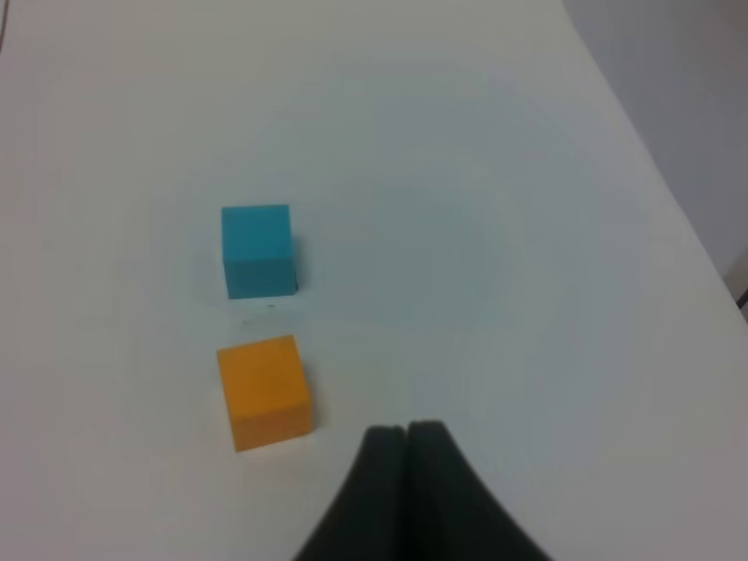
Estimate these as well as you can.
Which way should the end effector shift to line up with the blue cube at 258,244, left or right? left
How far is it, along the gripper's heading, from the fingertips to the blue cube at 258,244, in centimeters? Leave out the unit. 29
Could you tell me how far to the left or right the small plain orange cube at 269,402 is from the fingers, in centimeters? 5 left
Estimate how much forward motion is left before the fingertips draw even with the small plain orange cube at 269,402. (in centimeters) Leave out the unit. 20
